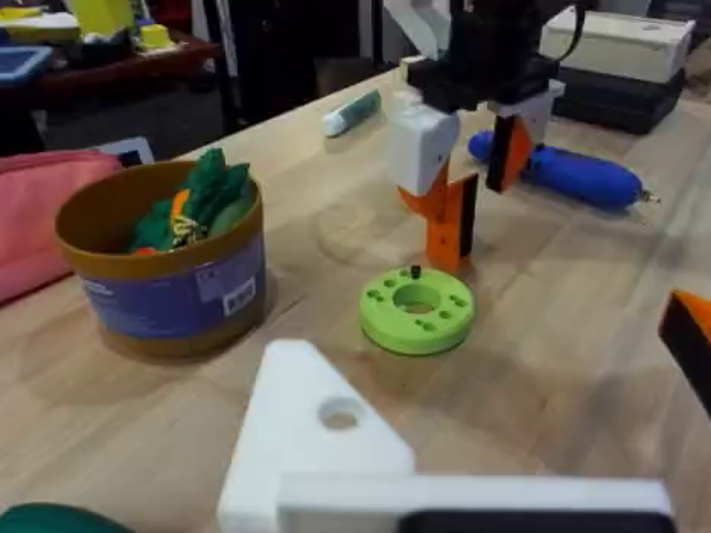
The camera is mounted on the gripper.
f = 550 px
Width across the bright green round disc @ column 416, row 306, please. Reply in plain English.
The real-world width of the bright green round disc @ column 416, row 306 is close to 0.09 meters.
